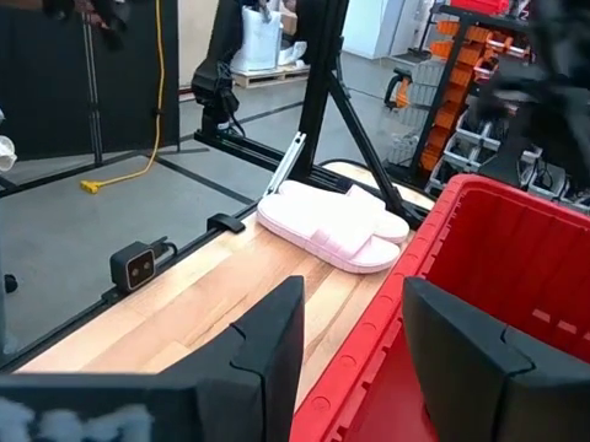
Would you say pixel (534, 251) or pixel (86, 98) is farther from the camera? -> Pixel (86, 98)
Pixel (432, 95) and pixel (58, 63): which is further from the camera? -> Pixel (432, 95)
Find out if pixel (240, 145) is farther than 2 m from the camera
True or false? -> False
